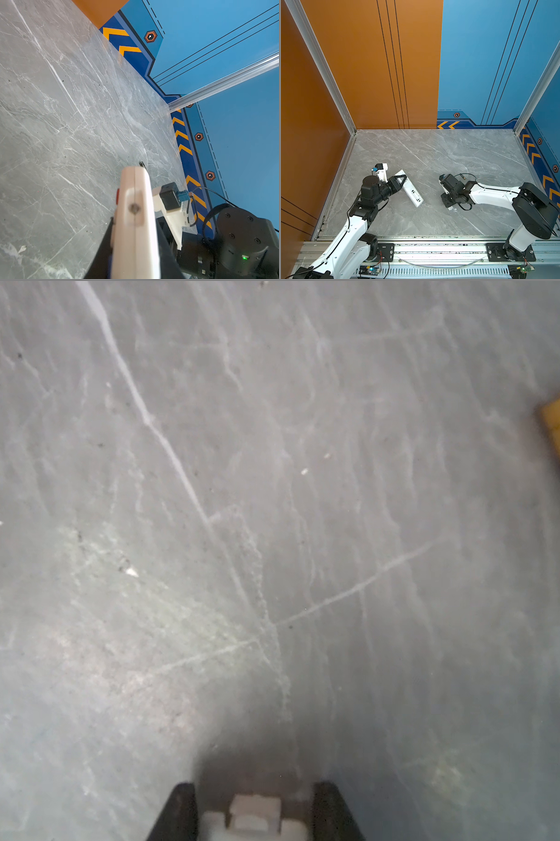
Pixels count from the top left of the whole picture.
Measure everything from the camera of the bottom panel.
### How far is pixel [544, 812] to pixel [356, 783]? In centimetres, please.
4.2 centimetres

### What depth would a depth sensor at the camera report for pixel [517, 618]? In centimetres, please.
9.2 centimetres

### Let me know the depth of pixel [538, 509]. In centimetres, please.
9.1 centimetres

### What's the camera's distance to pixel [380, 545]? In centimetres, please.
9.4 centimetres

